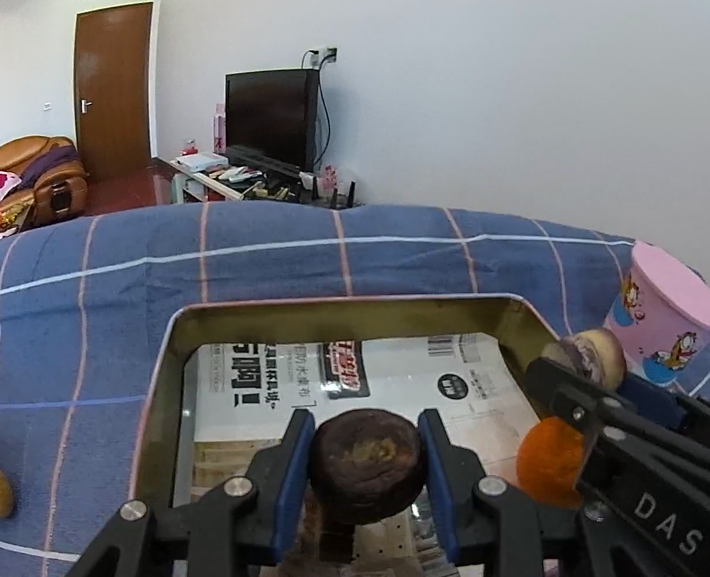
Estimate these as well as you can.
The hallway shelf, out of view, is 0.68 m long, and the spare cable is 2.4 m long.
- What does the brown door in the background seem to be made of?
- Wood
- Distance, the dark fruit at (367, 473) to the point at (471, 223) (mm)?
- about 223mm
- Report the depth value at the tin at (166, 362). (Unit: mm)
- about 141mm
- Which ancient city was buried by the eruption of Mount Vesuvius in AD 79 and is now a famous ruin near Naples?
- The city was Pompeii.
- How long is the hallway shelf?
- 0.68 m
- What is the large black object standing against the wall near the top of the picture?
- A flat-screen television
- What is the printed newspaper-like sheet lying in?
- The printed sheet is lying in the rectangular metal container.
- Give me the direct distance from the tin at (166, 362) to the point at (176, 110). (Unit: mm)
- about 3457mm
